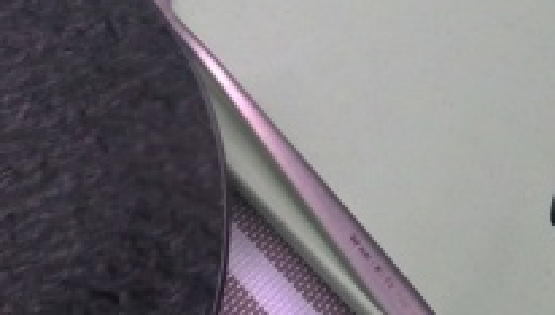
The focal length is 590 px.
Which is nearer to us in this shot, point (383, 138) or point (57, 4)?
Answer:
point (57, 4)
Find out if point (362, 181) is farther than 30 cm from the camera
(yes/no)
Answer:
no
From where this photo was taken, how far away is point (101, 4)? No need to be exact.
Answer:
17 cm
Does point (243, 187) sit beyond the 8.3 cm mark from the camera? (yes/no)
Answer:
yes
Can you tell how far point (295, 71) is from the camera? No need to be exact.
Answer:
20 cm
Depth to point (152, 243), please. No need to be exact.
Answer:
14 cm
